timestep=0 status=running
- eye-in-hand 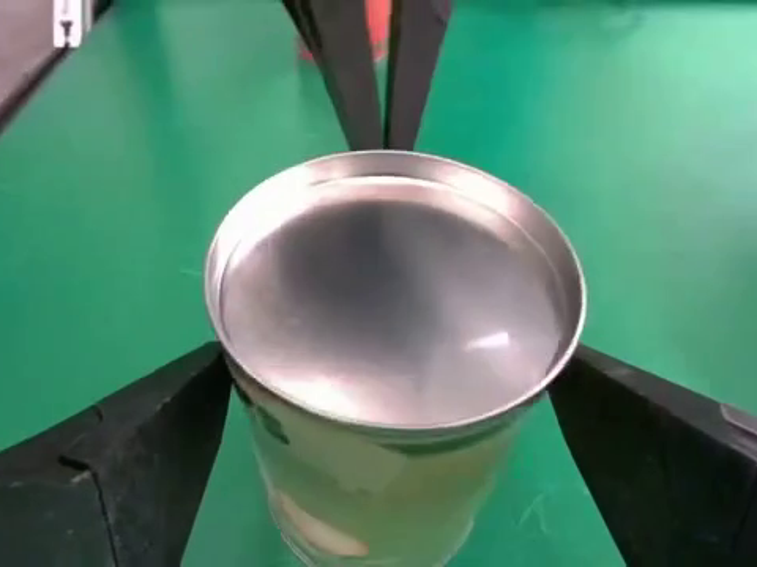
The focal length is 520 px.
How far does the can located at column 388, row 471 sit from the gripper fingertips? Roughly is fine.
3 centimetres.
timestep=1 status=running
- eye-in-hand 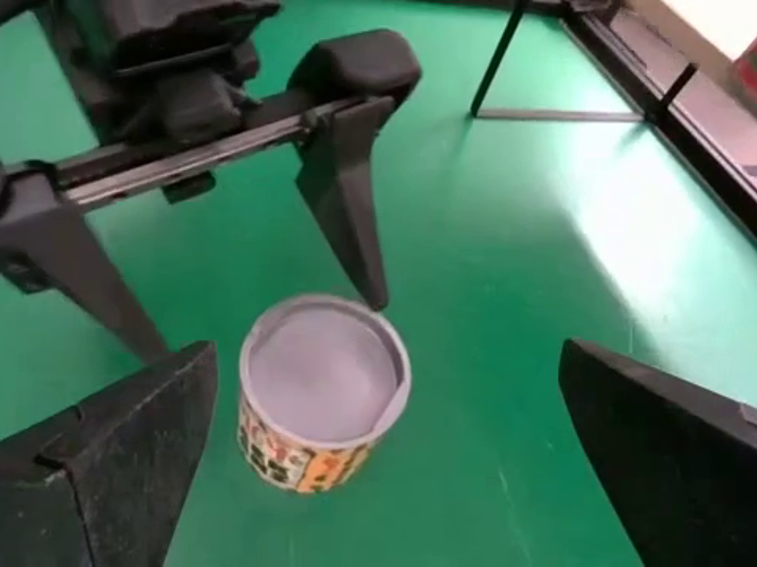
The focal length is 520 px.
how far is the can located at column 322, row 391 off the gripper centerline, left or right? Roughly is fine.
2 centimetres to the left.
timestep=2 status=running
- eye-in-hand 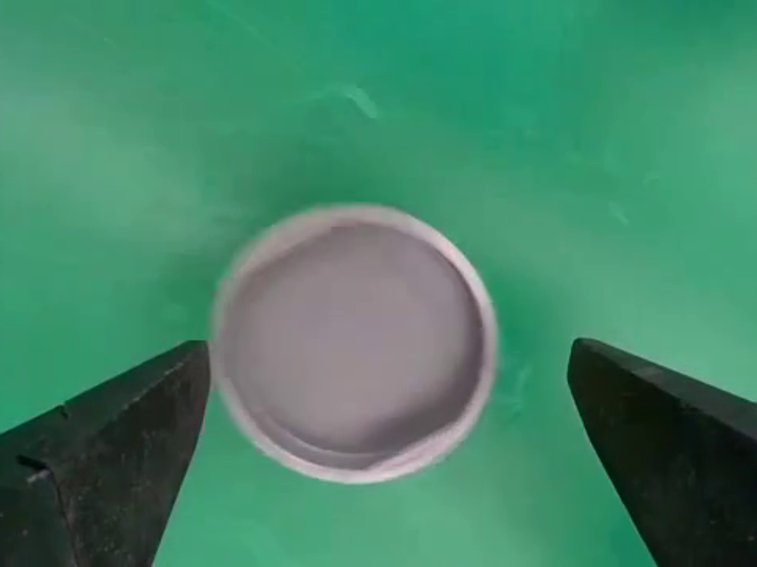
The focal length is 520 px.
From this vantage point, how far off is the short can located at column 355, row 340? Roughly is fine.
14 centimetres.
